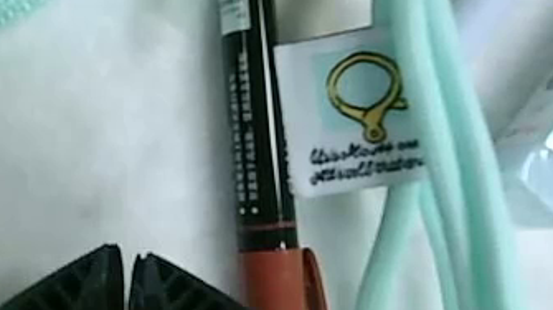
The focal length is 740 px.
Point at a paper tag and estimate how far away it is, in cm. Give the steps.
Location: (350, 126)
Edges: (333, 36), (360, 187)
Span in the image = √((360 - 333)² + (187 - 36)²) = 153 px
Physical span ≈ 3.1 cm
Depth = focal length · physical span / span in the image = 740 · 3.1 / 153 = 15.0 cm
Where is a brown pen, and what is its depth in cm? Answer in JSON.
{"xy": [279, 272], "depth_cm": 15.5}
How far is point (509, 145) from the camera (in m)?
0.16
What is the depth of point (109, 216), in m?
0.16
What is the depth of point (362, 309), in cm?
16.1
